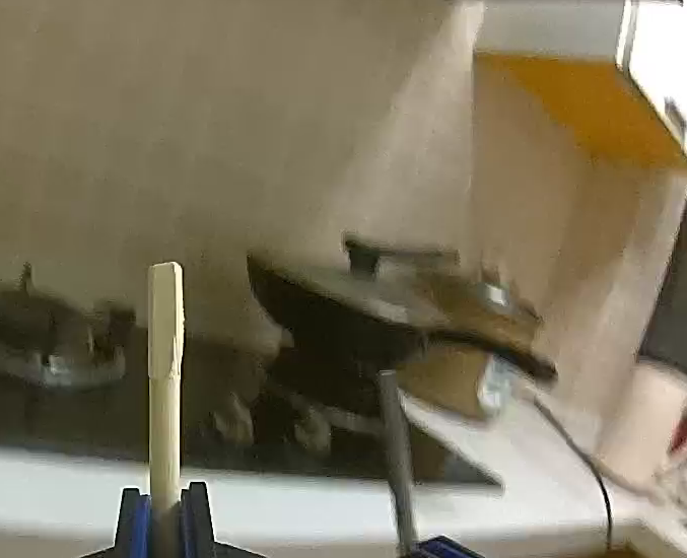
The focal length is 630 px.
Measured from the camera, the closer of point column 575, row 254 and point column 63, row 409 is point column 63, row 409.
Point column 466, row 24 sits 120.2 cm from the camera.
The z-distance from the camera to point column 634, row 405 is 112.7 cm.
Looking at point column 129, row 538 and point column 224, row 87, the camera sits closer to point column 129, row 538.
The z-distance from the camera to point column 56, row 91 is 78.2 cm.
